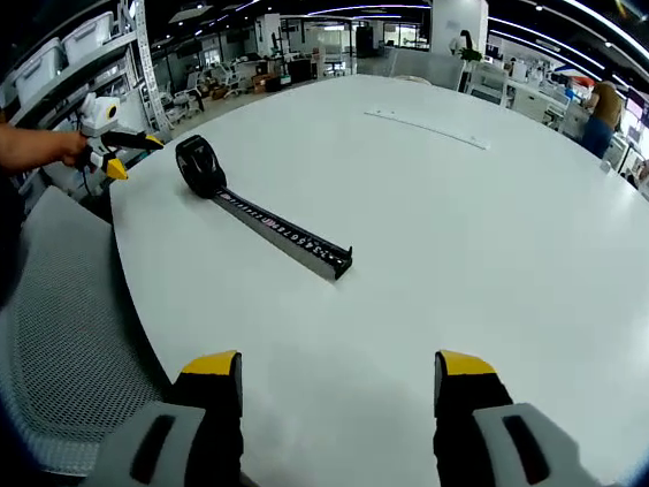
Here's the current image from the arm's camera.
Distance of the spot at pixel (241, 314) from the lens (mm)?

From the viewpoint of this photo, the spot at pixel (241, 314) is 202 mm away.

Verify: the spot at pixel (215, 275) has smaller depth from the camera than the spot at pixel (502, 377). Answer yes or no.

No.

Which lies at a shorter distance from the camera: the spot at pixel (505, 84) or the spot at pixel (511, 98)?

Comparing the spot at pixel (505, 84) with the spot at pixel (511, 98), the nearer to the camera is the spot at pixel (505, 84).

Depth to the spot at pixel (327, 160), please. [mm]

From where the picture was taken, the spot at pixel (327, 160) is about 369 mm away.

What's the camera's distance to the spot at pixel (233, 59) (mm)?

The distance between the lens and the spot at pixel (233, 59) is 4041 mm.

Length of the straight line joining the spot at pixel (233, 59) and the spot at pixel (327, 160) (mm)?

The spot at pixel (233, 59) and the spot at pixel (327, 160) are 5832 mm apart.

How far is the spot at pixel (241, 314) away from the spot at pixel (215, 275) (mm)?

Measured in 3D, the distance from the spot at pixel (241, 314) to the spot at pixel (215, 275) is 58 mm.

